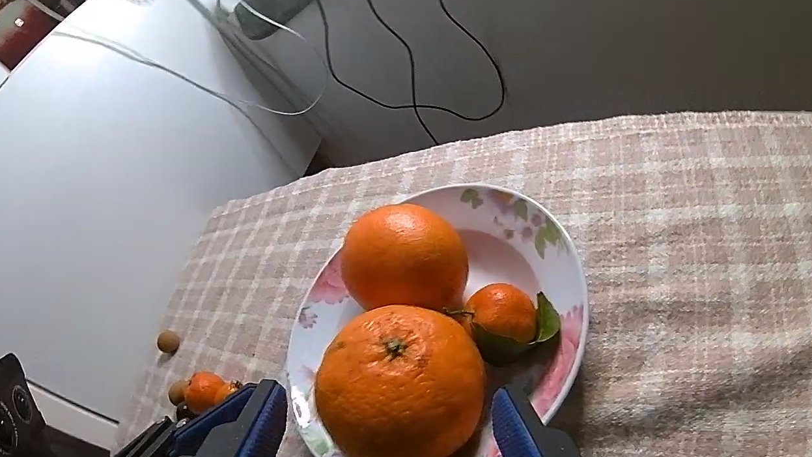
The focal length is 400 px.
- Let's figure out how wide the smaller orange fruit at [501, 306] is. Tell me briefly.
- Approximately 1.3 inches.
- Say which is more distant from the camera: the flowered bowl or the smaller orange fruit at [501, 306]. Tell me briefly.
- It would be the flowered bowl.
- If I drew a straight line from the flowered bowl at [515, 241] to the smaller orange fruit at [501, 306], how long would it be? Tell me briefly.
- roughly 2.0 inches
